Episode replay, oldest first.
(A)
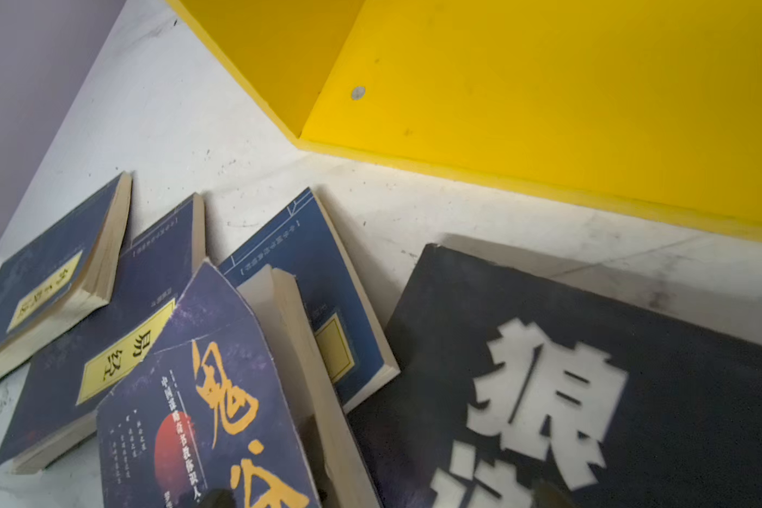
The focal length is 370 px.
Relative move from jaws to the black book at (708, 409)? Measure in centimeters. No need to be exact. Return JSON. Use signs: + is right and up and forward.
{"right_cm": 10, "up_cm": 1, "forward_cm": 2}
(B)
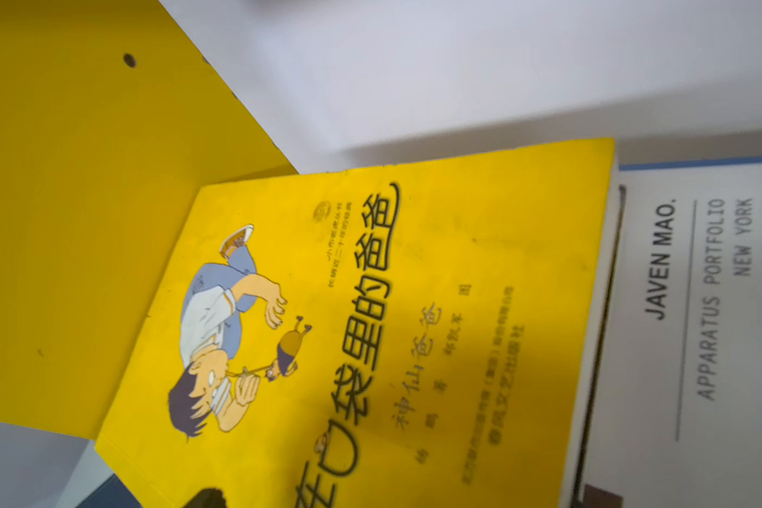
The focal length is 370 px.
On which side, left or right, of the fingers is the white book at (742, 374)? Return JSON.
{"value": "right"}
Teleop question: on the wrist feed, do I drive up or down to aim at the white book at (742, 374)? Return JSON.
{"value": "up"}
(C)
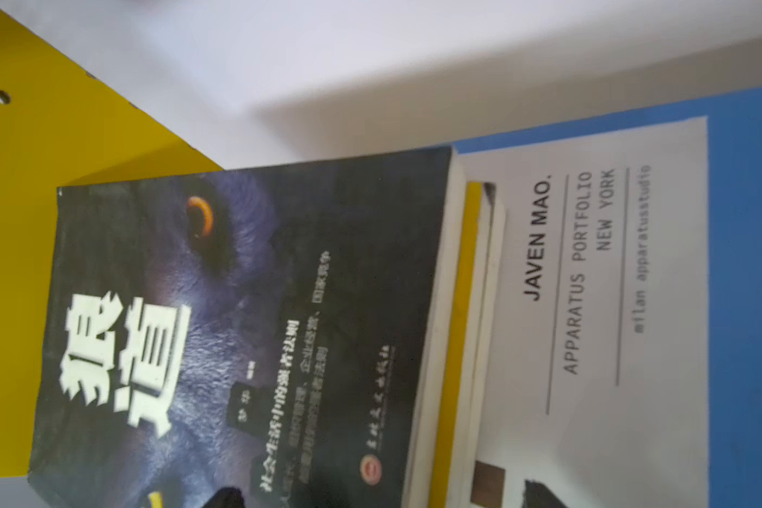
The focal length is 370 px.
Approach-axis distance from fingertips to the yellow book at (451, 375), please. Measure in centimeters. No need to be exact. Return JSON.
{"value_cm": 2}
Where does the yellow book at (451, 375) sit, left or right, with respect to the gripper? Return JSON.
{"value": "right"}
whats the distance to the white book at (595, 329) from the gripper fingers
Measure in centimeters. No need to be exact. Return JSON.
{"value_cm": 8}
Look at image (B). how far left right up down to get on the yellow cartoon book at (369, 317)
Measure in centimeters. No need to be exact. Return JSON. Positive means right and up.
{"right_cm": 0, "up_cm": 3}
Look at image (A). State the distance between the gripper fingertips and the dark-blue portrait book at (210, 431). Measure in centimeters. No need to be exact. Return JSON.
{"value_cm": 10}
